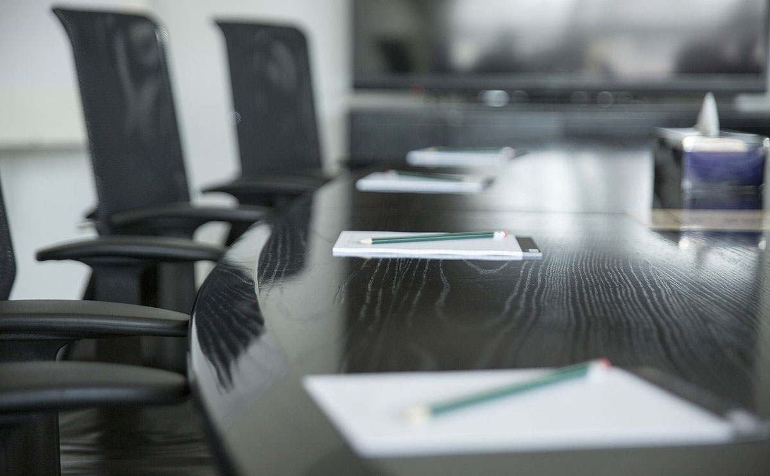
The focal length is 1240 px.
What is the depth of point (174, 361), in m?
1.828
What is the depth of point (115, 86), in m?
2.160
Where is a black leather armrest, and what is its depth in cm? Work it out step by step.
Position in the image: (132, 250)
Endpoints: (37, 252), (223, 250)
Apparent size = sqrt((223 - 37)**2 + (252 - 250)**2) = 186 px
Actual size ~ 26.2 cm
Distance = focal length * actual size / apparent size = 1240 * 26.2 / 186 = 174.7 cm
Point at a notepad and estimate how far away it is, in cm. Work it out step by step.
Position in the image: (509, 417)
Endpoints: (315, 401), (734, 423)
Apparent size = sqrt((734 - 315)**2 + (423 - 401)**2) = 420 px
Actual size ~ 34.6 cm
Distance = focal length * actual size / apparent size = 1240 * 34.6 / 420 = 102.2 cm
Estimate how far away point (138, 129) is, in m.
2.219
